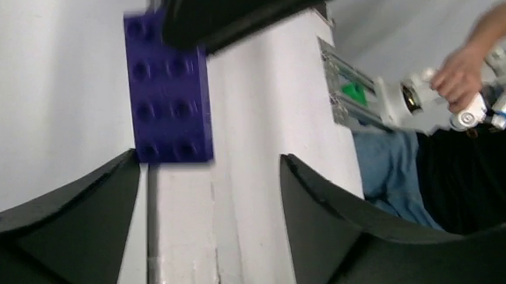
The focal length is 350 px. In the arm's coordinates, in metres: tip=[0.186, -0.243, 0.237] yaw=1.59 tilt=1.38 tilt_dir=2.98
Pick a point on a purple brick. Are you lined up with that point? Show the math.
Purple brick: at (167, 77)
Where the gripper would land if lowered straight down: (36, 215)
Gap right in the picture ≈ -0.032 m, ignoring height (the point only appears right of the landing spot because of the viewpoint)
Gap up in the picture ≈ 0.023 m
Picture right, in the arm's axes = (cos(yaw), sin(yaw)) = (cos(1.59), sin(1.59)) = (-0.019, 1.000)
Picture up, in the arm's axes = (-sin(yaw), cos(yaw)) = (-1.000, -0.019)
Move = gap right * picture right + gap up * picture up = -0.032 * (-0.019, 1.000) + 0.023 * (-1.000, -0.019) = (-0.022, -0.032) m
Target = tip + move = (0.186, -0.243) + (-0.022, -0.032) = (0.164, -0.275) m
Length of the move = sqrt((-0.022)^2 + (-0.032)^2) = 0.039 m
Lined up (within 0.02 m)? 0.039 >= 0.02, so no
